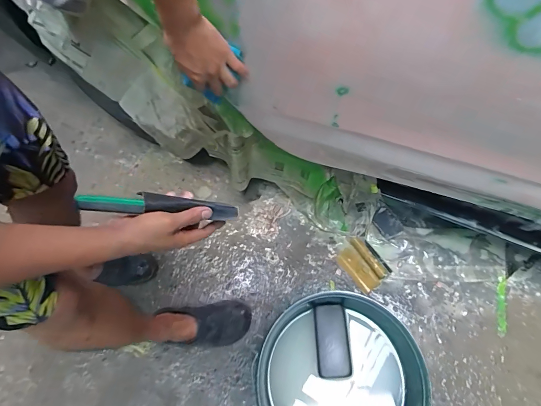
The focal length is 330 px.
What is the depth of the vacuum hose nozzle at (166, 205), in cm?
48.8
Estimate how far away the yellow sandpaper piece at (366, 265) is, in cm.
98.6
